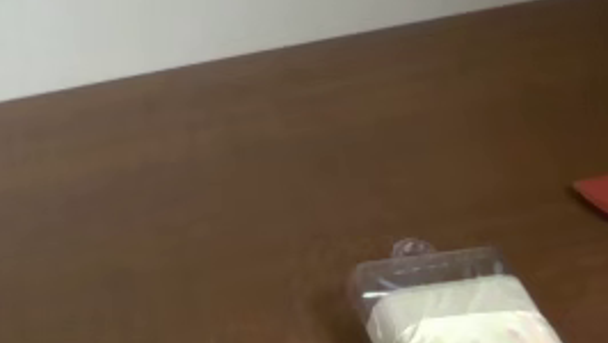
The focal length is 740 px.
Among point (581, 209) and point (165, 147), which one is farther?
point (165, 147)

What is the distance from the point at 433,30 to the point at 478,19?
0.140 ft

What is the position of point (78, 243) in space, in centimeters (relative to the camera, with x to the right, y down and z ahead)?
(-13.1, 4.2, 42.0)

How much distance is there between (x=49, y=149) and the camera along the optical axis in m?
0.52

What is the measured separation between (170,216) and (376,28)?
0.29 metres

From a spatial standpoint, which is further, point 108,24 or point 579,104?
point 108,24

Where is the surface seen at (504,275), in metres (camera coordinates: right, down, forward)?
(0.082, 0.043, 0.326)

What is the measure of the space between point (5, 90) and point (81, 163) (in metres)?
0.15

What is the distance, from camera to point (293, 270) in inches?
15.22

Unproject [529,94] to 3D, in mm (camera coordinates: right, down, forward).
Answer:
(151, -53, 528)

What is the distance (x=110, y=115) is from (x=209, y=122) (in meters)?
0.08

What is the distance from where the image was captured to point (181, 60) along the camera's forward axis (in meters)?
0.62

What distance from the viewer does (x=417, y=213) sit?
1.385 ft

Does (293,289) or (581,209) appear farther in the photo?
(581,209)

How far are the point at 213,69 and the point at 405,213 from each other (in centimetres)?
25.1

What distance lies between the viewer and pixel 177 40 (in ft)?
1.99

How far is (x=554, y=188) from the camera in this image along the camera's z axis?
43.2 centimetres

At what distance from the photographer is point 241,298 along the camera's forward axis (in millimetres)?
372

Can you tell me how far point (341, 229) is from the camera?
0.41m

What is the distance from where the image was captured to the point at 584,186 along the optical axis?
1.397 feet

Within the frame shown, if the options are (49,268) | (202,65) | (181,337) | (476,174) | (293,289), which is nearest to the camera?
(181,337)

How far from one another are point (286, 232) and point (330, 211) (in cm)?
3.0

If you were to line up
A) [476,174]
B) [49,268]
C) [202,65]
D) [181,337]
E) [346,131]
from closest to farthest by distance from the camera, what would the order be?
1. [181,337]
2. [49,268]
3. [476,174]
4. [346,131]
5. [202,65]
